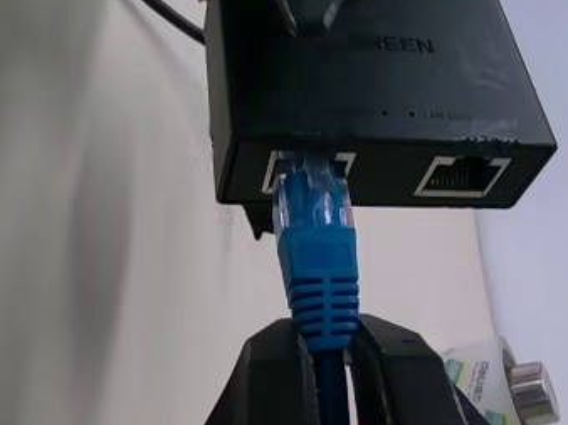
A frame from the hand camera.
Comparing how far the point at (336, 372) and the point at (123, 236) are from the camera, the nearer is the point at (336, 372).
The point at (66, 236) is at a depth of 20 centimeters.
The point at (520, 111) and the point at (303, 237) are 6 centimeters apart.
